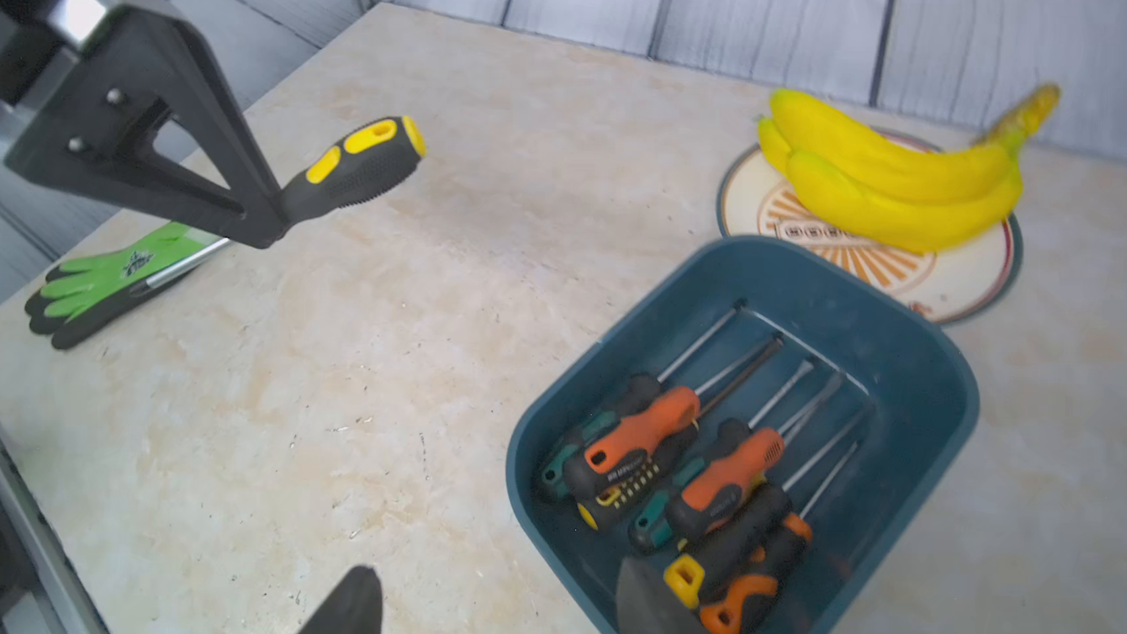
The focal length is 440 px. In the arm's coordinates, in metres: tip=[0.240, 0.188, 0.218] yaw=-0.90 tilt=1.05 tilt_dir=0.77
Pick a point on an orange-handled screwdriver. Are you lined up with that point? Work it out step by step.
Orange-handled screwdriver: pixel (710, 498)
Going straight down, the gripper lands at: (562, 607)
Error right in the picture ≈ 0.083 m
Error up in the picture ≈ 0.044 m
Picture right, in the arm's axes = (cos(yaw), sin(yaw)) = (cos(-0.90), sin(-0.90)) = (0.622, -0.783)
Picture up, in the arm's axes = (-sin(yaw), cos(yaw)) = (0.783, 0.622)
Move = error right × picture right + error up × picture up = 0.083 × (0.622, -0.783) + 0.044 × (0.783, 0.622) = (0.086, -0.038) m
New position = tip + move = (0.240, 0.188) + (0.086, -0.038) = (0.326, 0.150) m
Distance to move = √(0.086² + (-0.038)²) = 0.094 m
Lined up (within 0.02 m)? 0.094 ≥ 0.02, so no
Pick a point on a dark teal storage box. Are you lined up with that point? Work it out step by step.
Dark teal storage box: pixel (847, 325)
Going straight down, the gripper lands at: (562, 607)
Error right in the picture ≈ 0.194 m
Error up in the picture ≈ 0.145 m
Picture right, in the arm's axes = (cos(yaw), sin(yaw)) = (cos(-0.90), sin(-0.90)) = (0.622, -0.783)
Picture up, in the arm's axes = (-sin(yaw), cos(yaw)) = (0.783, 0.622)
Move = error right × picture right + error up × picture up = 0.194 × (0.622, -0.783) + 0.145 × (0.783, 0.622) = (0.234, -0.062) m
New position = tip + move = (0.240, 0.188) + (0.234, -0.062) = (0.474, 0.126) m
Distance to move = √(0.234² + (-0.062)²) = 0.242 m
Lined up (within 0.02 m)? 0.242 ≥ 0.02, so no
